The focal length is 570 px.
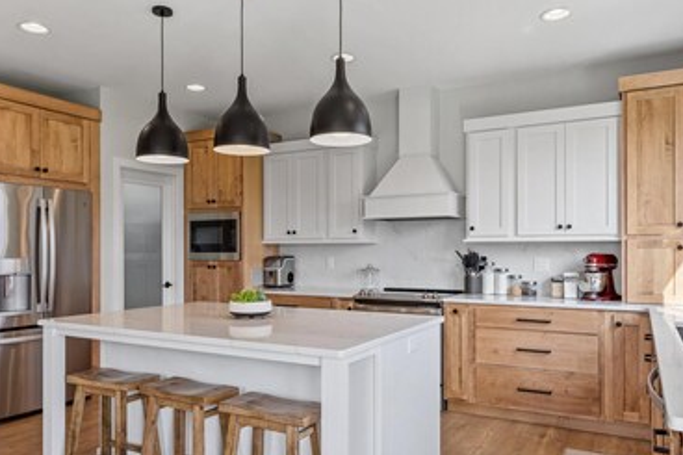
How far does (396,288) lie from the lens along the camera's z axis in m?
5.13

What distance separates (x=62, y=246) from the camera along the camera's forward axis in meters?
4.44

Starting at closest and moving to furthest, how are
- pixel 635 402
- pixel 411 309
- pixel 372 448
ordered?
pixel 372 448 < pixel 635 402 < pixel 411 309

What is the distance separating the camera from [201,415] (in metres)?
2.39

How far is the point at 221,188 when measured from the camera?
5505mm

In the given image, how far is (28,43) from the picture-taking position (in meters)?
3.88

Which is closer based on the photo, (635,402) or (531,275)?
(635,402)

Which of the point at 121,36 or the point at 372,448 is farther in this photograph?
the point at 121,36

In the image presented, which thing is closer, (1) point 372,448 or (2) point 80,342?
(1) point 372,448

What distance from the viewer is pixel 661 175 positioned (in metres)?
3.82

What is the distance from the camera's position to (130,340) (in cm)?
254

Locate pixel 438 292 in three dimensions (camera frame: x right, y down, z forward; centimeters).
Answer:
(83, 56, 481)

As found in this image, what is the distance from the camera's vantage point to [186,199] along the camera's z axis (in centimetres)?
572

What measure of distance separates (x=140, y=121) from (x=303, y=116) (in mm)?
1549

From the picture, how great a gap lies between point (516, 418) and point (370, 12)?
116 inches

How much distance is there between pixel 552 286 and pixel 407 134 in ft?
5.71

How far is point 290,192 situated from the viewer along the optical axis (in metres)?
5.39

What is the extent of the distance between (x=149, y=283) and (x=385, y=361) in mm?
3727

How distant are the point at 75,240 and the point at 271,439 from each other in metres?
2.81

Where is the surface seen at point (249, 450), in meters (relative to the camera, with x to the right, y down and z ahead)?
(-0.44, 1.07, 2.65)

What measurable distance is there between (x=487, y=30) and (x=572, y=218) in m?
1.49

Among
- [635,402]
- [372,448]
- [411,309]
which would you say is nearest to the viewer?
[372,448]

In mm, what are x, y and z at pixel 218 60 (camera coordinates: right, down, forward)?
(-910, -1218, 4233)
